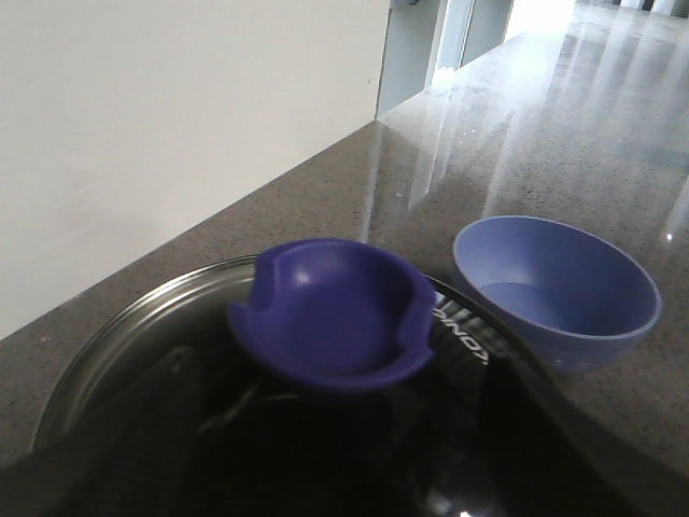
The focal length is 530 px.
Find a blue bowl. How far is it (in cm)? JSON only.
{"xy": [573, 295], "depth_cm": 45.7}
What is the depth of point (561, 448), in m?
0.081
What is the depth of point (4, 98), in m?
0.315
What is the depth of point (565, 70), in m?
1.120
